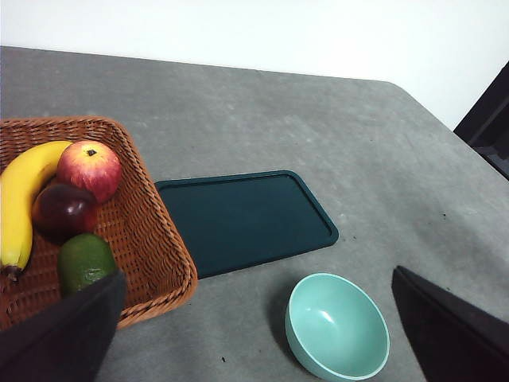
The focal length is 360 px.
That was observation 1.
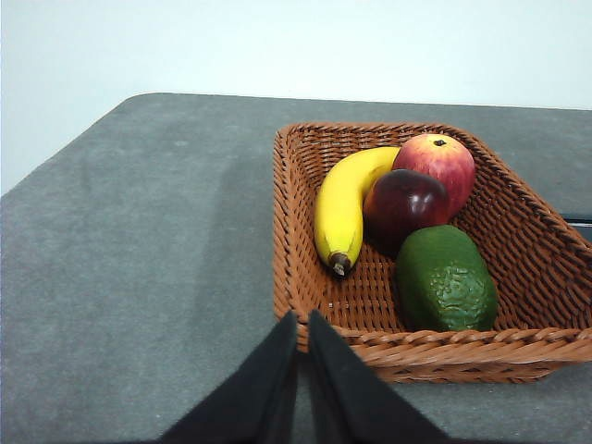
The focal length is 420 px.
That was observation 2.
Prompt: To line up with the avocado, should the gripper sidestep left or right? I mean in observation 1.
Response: Left

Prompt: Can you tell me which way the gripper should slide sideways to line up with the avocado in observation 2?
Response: Right

